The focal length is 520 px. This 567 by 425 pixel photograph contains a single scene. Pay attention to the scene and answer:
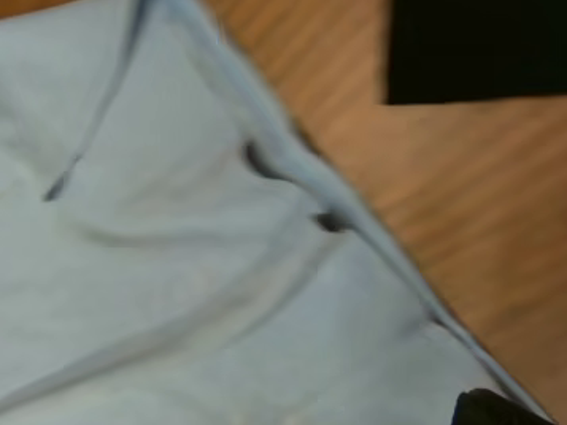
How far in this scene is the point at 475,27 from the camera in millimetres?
209

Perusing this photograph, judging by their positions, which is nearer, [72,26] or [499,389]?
[499,389]

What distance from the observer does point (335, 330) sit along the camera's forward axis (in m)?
0.24

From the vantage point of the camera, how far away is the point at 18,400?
1.098 feet

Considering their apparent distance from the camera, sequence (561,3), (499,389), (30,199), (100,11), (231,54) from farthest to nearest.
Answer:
1. (30,199)
2. (100,11)
3. (231,54)
4. (499,389)
5. (561,3)

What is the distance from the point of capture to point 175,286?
274 mm

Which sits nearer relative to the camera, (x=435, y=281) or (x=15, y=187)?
(x=435, y=281)

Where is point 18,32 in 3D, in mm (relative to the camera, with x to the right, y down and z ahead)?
(-160, -109, 294)

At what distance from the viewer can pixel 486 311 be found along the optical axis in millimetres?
221

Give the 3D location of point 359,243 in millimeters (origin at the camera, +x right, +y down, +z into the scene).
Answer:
(33, 14, 236)

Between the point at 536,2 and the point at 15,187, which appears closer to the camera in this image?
the point at 536,2

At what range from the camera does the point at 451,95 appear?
0.706 feet

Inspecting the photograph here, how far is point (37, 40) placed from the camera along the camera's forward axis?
289 mm

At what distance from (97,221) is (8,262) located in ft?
0.28

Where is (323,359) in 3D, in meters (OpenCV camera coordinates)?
(0.018, 0.070, 0.249)

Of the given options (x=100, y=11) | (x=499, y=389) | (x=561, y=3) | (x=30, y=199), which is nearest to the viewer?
(x=561, y=3)

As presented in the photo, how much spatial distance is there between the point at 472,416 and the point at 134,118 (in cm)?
22.7

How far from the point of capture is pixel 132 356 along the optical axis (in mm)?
291

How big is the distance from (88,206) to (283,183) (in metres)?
0.12

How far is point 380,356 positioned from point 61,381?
20.7 centimetres

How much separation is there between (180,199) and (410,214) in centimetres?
11.4

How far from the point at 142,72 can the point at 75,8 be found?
0.06 meters

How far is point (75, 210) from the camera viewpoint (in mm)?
294
